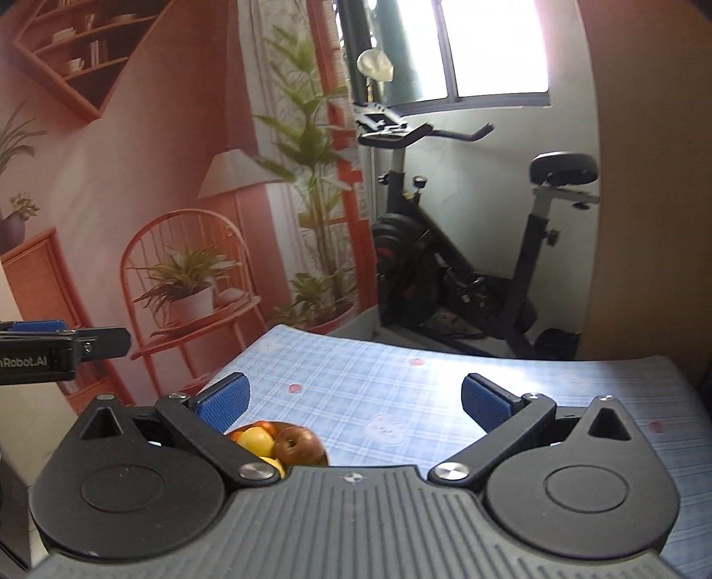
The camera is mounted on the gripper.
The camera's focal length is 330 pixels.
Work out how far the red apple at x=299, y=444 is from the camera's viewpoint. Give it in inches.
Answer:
~15.1 in
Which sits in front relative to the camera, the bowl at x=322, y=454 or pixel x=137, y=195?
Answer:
the bowl at x=322, y=454
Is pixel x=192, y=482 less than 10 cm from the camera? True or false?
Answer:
true
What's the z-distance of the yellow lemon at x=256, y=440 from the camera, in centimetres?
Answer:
~39.7 cm
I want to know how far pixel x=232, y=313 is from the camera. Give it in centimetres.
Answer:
~101.2 cm
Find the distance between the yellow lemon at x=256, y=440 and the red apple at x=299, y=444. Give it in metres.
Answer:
~0.063 m
